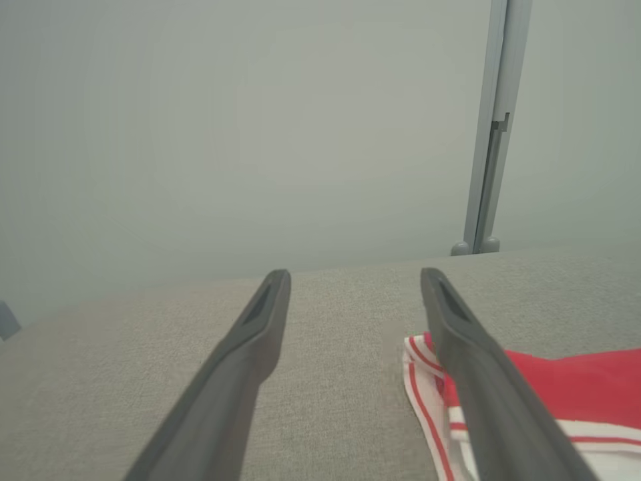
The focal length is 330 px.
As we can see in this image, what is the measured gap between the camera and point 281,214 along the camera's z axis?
2.135 feet

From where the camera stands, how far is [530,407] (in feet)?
0.18

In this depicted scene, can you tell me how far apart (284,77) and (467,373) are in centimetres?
58.1

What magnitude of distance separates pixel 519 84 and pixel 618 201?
38.2 centimetres

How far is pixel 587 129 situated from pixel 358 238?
1.703ft

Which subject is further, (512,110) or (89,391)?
(512,110)

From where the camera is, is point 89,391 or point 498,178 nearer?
point 89,391

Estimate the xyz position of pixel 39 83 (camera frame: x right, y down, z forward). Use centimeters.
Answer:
(-43.0, -24.1, 54.2)

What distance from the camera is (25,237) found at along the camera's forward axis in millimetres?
638

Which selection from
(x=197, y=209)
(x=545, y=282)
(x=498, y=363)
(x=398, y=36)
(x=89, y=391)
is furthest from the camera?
(x=197, y=209)

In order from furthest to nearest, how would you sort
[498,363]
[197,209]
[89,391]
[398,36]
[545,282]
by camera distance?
[197,209]
[398,36]
[545,282]
[89,391]
[498,363]

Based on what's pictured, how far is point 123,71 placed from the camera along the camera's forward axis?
54.5 centimetres

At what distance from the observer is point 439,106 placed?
0.58 meters

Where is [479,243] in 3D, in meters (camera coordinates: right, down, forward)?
(0.361, 0.005, 0.705)

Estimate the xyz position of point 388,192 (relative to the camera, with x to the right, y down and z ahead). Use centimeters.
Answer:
(13.7, -9.6, 64.3)

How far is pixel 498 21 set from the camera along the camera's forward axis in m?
0.53

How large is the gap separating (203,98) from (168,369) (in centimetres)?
45.3

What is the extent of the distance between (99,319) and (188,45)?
424 mm

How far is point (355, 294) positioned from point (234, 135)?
0.40 m

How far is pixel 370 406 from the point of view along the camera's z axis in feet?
0.68

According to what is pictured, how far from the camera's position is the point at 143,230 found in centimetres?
64.8

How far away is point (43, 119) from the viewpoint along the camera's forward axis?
0.56 m
